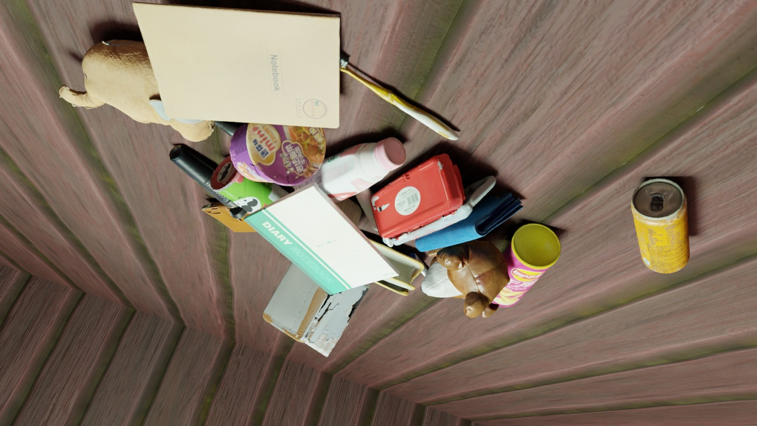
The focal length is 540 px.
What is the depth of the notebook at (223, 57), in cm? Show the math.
Edge pixels: (147, 53), (339, 67)
Actual size across the view: about 21.3 cm
Size in pixels = sqrt((339 - 147)^2 + (67 - 53)^2) = 193 px
Depth = focal length * actual size / size in pixels = 540 * 21.3 / 193 = 59.6 cm
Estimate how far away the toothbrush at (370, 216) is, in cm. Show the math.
Edge pixels: (367, 189), (391, 247)
Actual size across the view: about 10.6 cm
Size in pixels = sqrt((391 - 367)^2 + (247 - 189)^2) = 63 px
Depth = focal length * actual size / size in pixels = 540 * 10.6 / 63 = 90.9 cm
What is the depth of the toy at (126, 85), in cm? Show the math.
Edge pixels: (62, 86), (213, 131)
Actual size across the view: about 20.5 cm
Size in pixels = sqrt((213 - 62)^2 + (131 - 86)^2) = 158 px
Depth = focal length * actual size / size in pixels = 540 * 20.5 / 158 = 70.1 cm
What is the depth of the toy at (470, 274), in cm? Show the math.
Edge pixels: (423, 279), (509, 278)
Actual size across the view: about 13.8 cm
Size in pixels = sqrt((509 - 423)^2 + (279 - 278)^2) = 86 px
Depth = focal length * actual size / size in pixels = 540 * 13.8 / 86 = 86.7 cm
